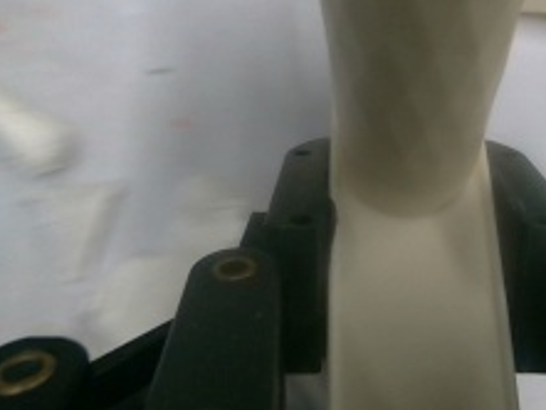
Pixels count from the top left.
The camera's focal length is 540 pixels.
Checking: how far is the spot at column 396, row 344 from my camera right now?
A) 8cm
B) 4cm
A
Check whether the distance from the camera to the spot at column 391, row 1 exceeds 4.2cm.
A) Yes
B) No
A
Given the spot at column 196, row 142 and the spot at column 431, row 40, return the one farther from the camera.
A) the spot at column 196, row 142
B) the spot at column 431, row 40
A
